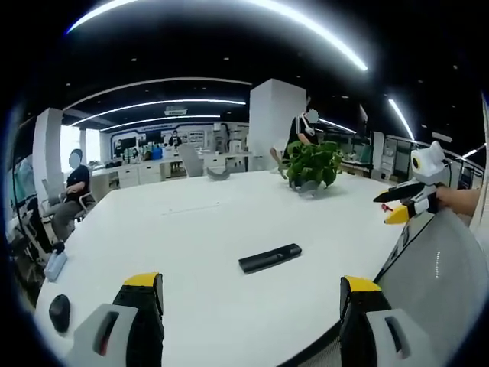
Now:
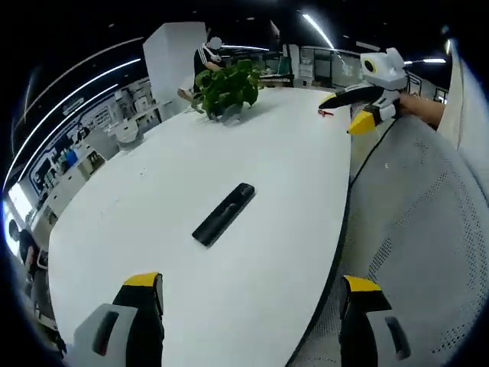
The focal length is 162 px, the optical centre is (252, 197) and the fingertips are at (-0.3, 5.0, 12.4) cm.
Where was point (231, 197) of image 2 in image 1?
[281, 249]
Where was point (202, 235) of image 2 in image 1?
[246, 263]
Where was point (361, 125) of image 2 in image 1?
[396, 217]
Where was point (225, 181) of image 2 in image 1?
[281, 237]
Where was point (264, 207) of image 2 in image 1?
[304, 266]
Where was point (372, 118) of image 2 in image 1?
[406, 211]
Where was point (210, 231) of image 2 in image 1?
[254, 264]
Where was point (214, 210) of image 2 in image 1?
[264, 253]
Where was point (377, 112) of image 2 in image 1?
[412, 205]
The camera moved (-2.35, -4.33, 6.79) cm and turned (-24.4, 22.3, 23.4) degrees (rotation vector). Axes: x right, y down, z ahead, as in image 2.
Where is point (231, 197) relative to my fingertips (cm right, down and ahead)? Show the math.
Same point in image 1: (281, 249)
Lens distortion: too large to triangulate
Depth by eye ≈ 31.3 cm
Right of the camera ≈ -4.2 cm
Down from the camera ≈ 0.1 cm
Offset = (right, down, depth) - fingertips = (-4.2, 0.1, 31.3) - (-0.3, 5.0, 12.4) = (-3.9, -4.9, 18.9) cm
Would closing now pinch that exact spot? no
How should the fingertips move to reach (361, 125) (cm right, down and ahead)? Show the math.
Same point in image 1: (396, 217)
Lens distortion: too large to triangulate
Depth by eye ≈ 17.9 cm
Right of the camera ≈ 15.9 cm
Down from the camera ≈ -10.4 cm
Offset = (right, down, depth) - fingertips = (15.9, -10.4, 17.9) - (-0.3, 5.0, 12.4) = (16.2, -15.4, 5.5) cm
Would closing now pinch that exact spot? no
